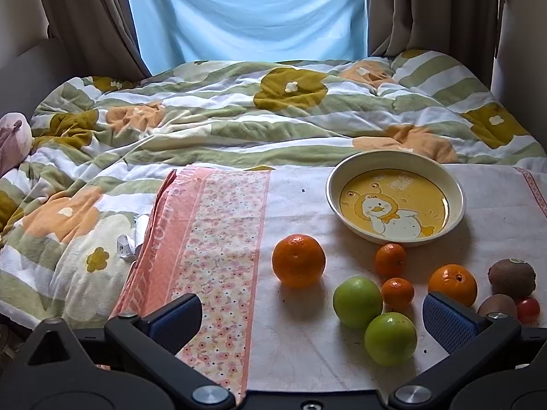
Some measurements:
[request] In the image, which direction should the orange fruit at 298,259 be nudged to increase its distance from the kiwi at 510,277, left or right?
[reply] Left
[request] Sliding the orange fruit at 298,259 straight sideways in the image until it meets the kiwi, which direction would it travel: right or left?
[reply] Right
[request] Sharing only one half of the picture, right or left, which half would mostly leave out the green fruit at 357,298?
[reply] Left
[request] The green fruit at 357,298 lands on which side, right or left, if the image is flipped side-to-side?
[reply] Left
